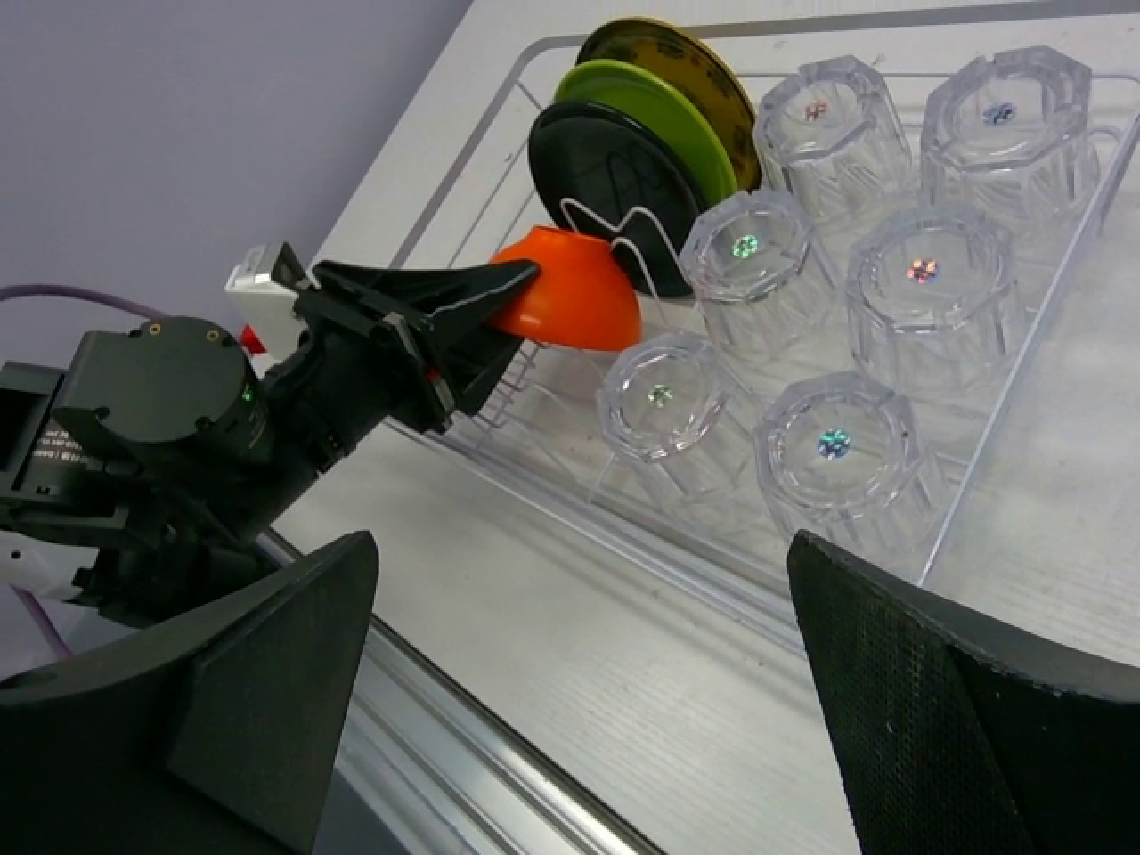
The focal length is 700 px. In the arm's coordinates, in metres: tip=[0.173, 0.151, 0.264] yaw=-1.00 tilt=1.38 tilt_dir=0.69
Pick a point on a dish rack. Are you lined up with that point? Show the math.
Dish rack: pixel (531, 440)
Where the gripper would land if lowered straight down: (852, 677)
Error right in the image: about -0.199 m
Error up in the image: about 0.181 m
Image right, in the arm's axes = (cos(yaw), sin(yaw)) = (cos(-1.00), sin(-1.00)) = (0.540, -0.841)
Image up, in the arm's axes = (-sin(yaw), cos(yaw)) = (0.841, 0.540)
Move = error right * image right + error up * image up = -0.199 * (0.540, -0.841) + 0.181 * (0.841, 0.540) = (0.045, 0.265) m
New position = tip + move = (0.173, 0.151) + (0.045, 0.265) = (0.218, 0.416) m
Length of the move = sqrt(0.045^2 + 0.265^2) = 0.269 m
Lined up (within 0.02 m)? 0.269 >= 0.02, so no
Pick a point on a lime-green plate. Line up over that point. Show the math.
Lime-green plate: pixel (627, 88)
Where the gripper would land if lowered straight down: (852, 677)
Error right in the image: about -0.042 m
Error up in the image: about 0.306 m
Image right, in the arm's axes = (cos(yaw), sin(yaw)) = (cos(-1.00), sin(-1.00)) = (0.540, -0.841)
Image up, in the arm's axes = (-sin(yaw), cos(yaw)) = (0.841, 0.540)
Move = error right * image right + error up * image up = -0.042 * (0.540, -0.841) + 0.306 * (0.841, 0.540) = (0.235, 0.201) m
New position = tip + move = (0.173, 0.151) + (0.235, 0.201) = (0.408, 0.352) m
Length of the move = sqrt(0.235^2 + 0.201^2) = 0.309 m
Lined up before the move (within 0.02 m)? 0.309 >= 0.02, so no
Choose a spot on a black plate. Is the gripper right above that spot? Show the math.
Black plate: pixel (595, 155)
Where the gripper would land if lowered straight down: (852, 677)
Error right in the image: about -0.076 m
Error up in the image: about 0.291 m
Image right, in the arm's axes = (cos(yaw), sin(yaw)) = (cos(-1.00), sin(-1.00)) = (0.540, -0.841)
Image up, in the arm's axes = (-sin(yaw), cos(yaw)) = (0.841, 0.540)
Move = error right * image right + error up * image up = -0.076 * (0.540, -0.841) + 0.291 * (0.841, 0.540) = (0.204, 0.221) m
New position = tip + move = (0.173, 0.151) + (0.204, 0.221) = (0.377, 0.372) m
Length of the move = sqrt(0.204^2 + 0.221^2) = 0.301 m
Lined up (within 0.02 m)? 0.301 >= 0.02, so no
